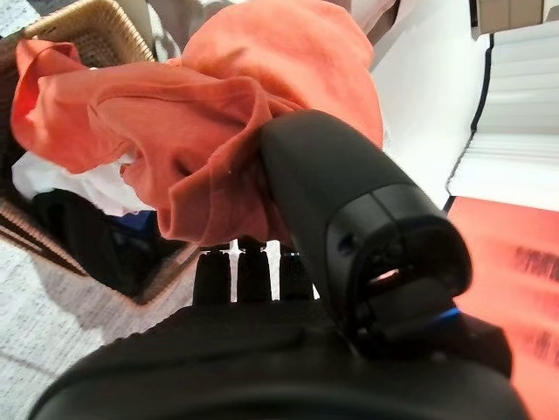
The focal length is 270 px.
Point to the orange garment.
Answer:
(210, 115)

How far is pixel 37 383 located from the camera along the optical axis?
2.222ft
